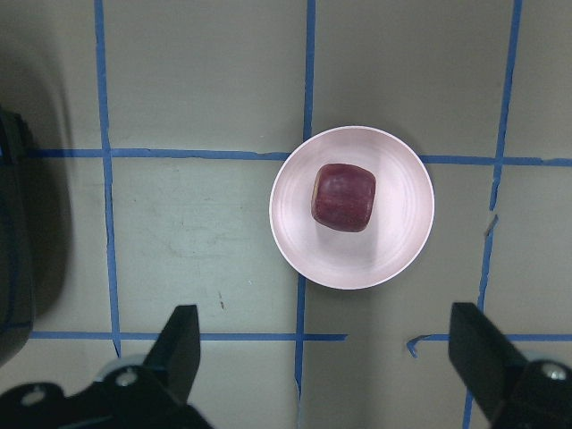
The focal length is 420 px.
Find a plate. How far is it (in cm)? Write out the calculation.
Location: (338, 259)
Endpoints: (269, 207), (433, 207)
Apparent size = 433 - 269 = 164 px
True size: about 19.4 cm
Depth = focal length * true size / apparent size = 420 * 19.4 / 164 = 49.7 cm
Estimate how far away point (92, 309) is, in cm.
52.9
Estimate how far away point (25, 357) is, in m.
0.538
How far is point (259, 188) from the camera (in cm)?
50.8
